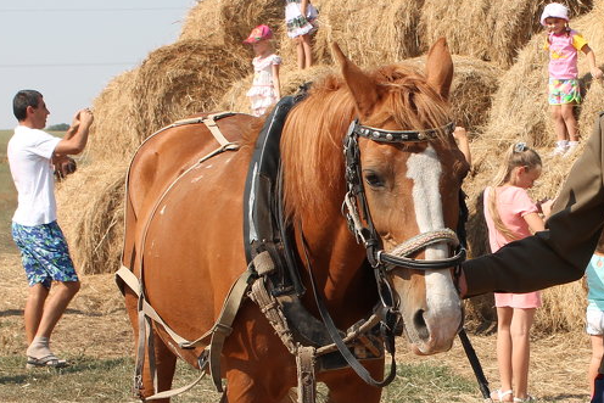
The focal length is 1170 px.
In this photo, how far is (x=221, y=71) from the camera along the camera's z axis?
533 inches

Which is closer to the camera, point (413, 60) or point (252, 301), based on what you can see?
point (252, 301)

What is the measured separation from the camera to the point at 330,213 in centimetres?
314

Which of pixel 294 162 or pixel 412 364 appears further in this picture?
pixel 412 364

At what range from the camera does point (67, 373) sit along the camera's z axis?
8270 mm

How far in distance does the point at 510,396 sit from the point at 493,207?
114 cm

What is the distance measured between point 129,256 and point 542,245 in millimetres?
2122

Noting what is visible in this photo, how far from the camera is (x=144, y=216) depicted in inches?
182

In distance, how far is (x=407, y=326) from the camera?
2758mm

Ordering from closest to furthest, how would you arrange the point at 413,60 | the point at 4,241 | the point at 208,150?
1. the point at 208,150
2. the point at 413,60
3. the point at 4,241

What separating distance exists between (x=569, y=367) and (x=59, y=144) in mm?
3784

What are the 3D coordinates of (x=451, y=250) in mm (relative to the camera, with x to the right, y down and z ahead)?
(351, 114, 2744)

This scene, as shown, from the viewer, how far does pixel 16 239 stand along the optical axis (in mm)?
8228

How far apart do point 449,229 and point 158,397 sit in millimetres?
1841

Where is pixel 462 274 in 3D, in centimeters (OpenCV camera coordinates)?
(39, 18, 287)

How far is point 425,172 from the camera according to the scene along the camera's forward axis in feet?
9.19

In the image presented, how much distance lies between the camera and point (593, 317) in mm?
6455

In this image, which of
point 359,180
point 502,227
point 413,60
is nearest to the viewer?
point 359,180

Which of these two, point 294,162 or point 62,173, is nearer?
point 294,162

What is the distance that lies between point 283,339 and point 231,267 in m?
0.35

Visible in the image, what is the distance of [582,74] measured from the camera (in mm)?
9388

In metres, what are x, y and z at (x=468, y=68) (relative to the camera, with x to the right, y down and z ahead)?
(1.55, -1.24, 10.93)

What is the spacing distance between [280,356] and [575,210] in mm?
984
